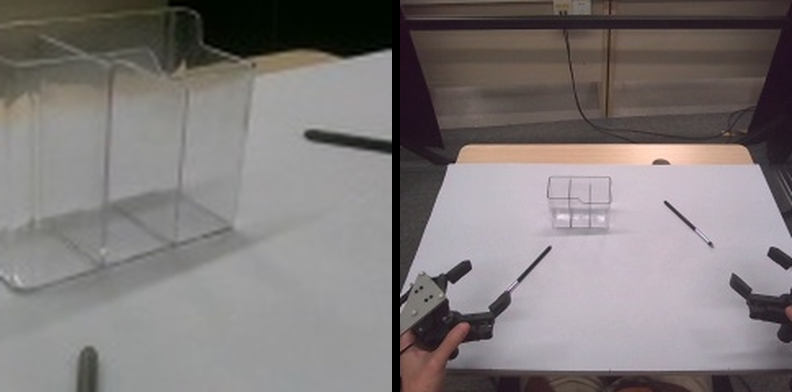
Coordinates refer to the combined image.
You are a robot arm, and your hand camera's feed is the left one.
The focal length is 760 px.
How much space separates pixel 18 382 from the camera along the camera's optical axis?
0.266 meters

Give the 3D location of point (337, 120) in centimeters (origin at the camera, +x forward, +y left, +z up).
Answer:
(56.1, -10.1, 5.4)

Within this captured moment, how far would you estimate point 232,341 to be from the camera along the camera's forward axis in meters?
0.302

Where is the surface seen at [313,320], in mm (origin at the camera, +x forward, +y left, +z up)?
(322, -48, -52)

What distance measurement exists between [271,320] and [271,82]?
35.5 cm

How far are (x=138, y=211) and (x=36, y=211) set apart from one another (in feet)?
0.172

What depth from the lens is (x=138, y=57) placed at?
1.219 ft

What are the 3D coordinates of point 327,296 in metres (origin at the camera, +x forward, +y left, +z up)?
(0.340, -0.057, -0.044)

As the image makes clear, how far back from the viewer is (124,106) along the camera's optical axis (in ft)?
1.028

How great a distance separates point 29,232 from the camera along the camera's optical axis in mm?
307

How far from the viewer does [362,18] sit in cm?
145.2

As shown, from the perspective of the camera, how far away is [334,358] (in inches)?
11.77

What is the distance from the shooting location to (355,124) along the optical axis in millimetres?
558

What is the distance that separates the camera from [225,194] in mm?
376

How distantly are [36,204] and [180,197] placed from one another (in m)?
0.077
